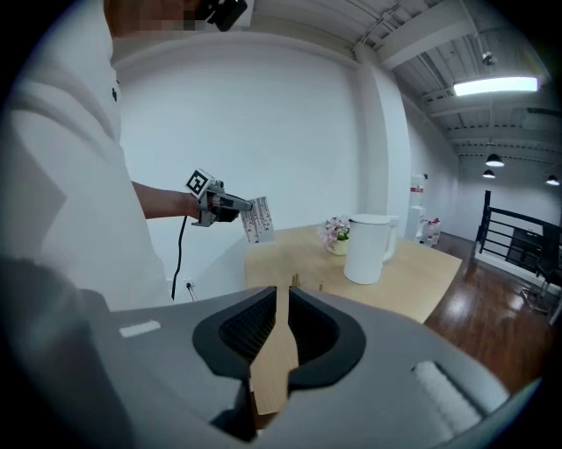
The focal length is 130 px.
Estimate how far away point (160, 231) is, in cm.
85.5
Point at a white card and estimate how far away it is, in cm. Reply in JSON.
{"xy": [258, 224], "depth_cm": 37.1}
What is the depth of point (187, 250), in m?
0.957
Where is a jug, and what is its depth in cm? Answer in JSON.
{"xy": [373, 234], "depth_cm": 36.0}
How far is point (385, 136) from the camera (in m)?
0.949
